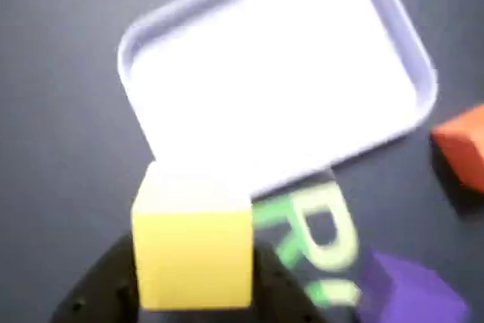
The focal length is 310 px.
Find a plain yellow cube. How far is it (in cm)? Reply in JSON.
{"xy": [193, 251], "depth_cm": 8.9}
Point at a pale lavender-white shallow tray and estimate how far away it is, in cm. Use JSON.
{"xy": [402, 49], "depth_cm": 14.6}
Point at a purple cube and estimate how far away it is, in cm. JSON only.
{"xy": [411, 295], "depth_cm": 12.1}
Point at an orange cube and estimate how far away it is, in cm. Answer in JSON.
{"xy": [465, 144], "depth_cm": 12.6}
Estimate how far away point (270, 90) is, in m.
0.153
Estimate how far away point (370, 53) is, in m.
0.148
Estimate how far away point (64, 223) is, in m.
0.166
